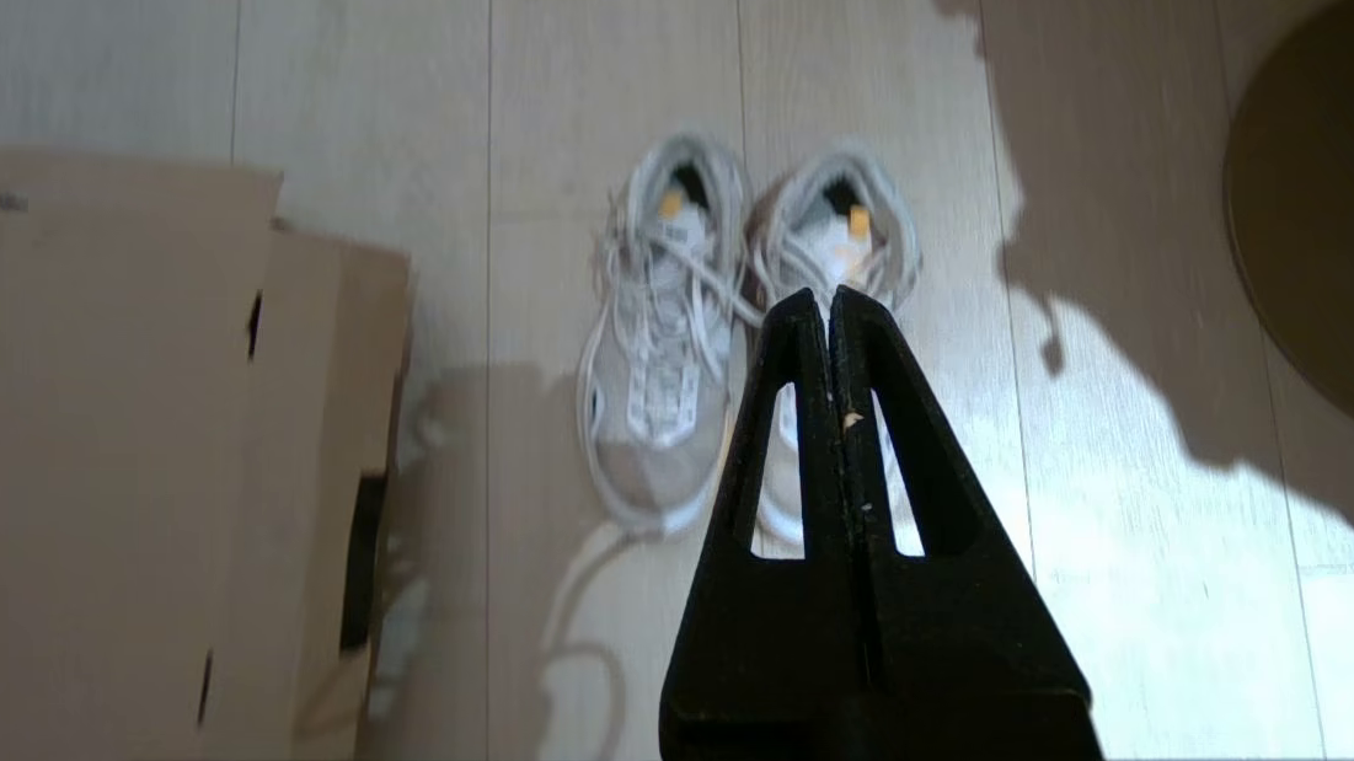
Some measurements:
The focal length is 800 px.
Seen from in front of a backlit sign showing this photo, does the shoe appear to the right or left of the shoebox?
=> right
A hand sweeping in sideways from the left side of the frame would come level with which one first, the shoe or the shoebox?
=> the shoebox
